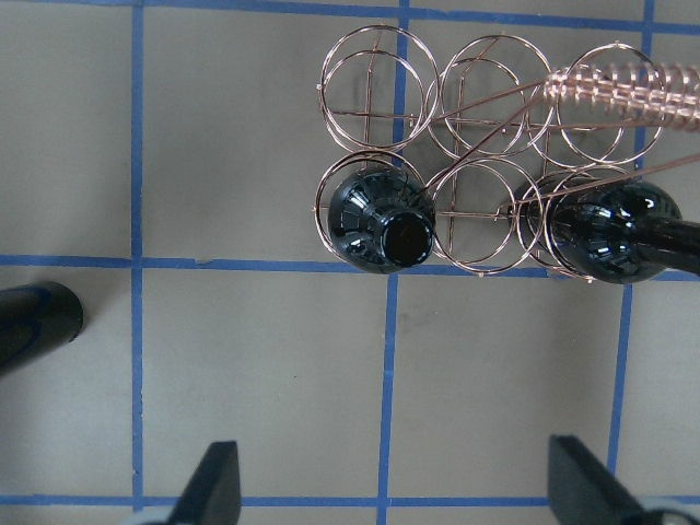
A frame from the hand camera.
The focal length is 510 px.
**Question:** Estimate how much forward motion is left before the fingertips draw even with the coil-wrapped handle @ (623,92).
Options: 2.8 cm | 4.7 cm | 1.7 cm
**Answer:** 1.7 cm

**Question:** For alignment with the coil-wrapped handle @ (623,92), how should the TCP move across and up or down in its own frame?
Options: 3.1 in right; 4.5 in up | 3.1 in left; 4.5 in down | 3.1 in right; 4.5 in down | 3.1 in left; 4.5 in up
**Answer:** 3.1 in right; 4.5 in up

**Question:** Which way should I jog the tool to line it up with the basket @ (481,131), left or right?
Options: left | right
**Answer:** right

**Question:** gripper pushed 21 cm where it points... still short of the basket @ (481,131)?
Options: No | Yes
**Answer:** Yes

